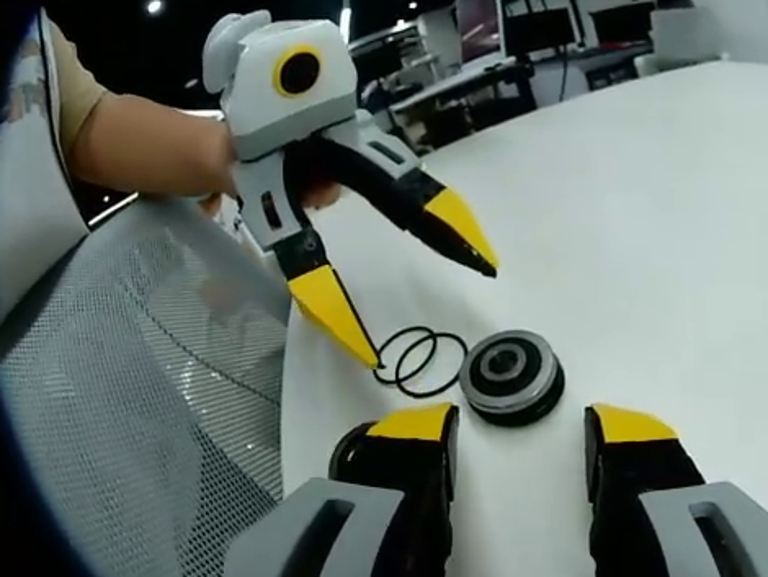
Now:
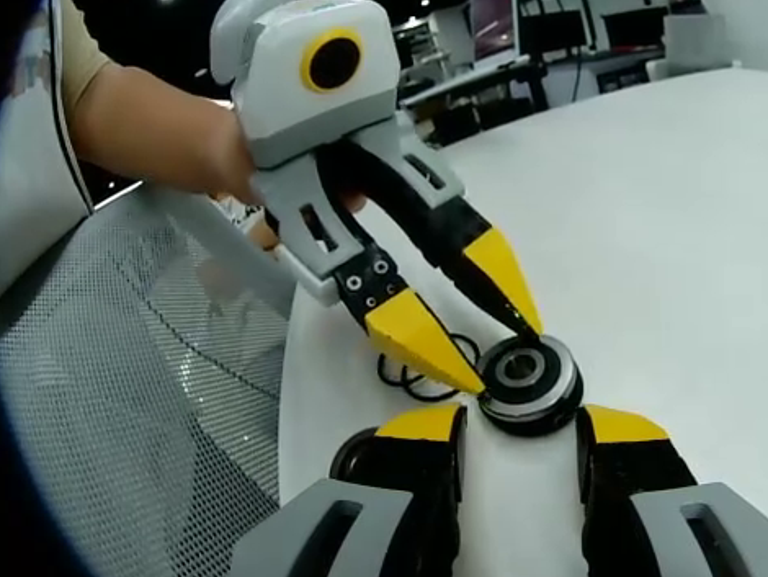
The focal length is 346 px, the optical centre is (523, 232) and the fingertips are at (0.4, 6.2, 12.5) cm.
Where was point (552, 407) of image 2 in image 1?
[534, 398]
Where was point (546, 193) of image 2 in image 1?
[535, 192]
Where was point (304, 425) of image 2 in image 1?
[305, 429]
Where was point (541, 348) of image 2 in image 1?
[522, 343]
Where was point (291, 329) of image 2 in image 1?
[290, 335]
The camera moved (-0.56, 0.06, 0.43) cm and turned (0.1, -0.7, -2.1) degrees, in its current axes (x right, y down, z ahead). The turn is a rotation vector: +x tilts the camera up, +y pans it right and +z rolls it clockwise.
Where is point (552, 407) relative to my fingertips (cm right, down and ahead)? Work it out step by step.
In image 1: (534, 398)
Lens distortion: too large to triangulate
Estimated depth: about 11.4 cm
Right of the camera: about 1.1 cm
Down from the camera: about 6.4 cm
Offset = (right, down, depth) - fingertips = (1.1, 6.4, 11.4) - (0.4, 6.2, 12.5) = (0.7, 0.2, -1.1) cm
Is that point where the fingertips would close? yes
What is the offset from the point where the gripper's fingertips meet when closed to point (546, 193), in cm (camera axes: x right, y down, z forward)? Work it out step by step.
In image 1: (535, 192)
Lens distortion: small
With the camera's turn undone = (535, 192) rotated by (-0.1, 0.7, 2.1) degrees = (541, 193)
Disparity in x = 541 - 546 = -5 px, too small to triangulate
Estimated depth: about 31.1 cm
Right of the camera = (x - centre x) * depth / focal length = (546 - 523) * 31.1 / 346 = 2.1 cm
Down from the camera = (y - centre y) * depth / focal length = (193 - 232) * 31.1 / 346 = -3.5 cm
Offset = (right, down, depth) - fingertips = (2.1, -3.5, 31.1) - (0.4, 6.2, 12.5) = (1.7, -9.7, 18.6) cm
Is that point where the fingertips would close? no
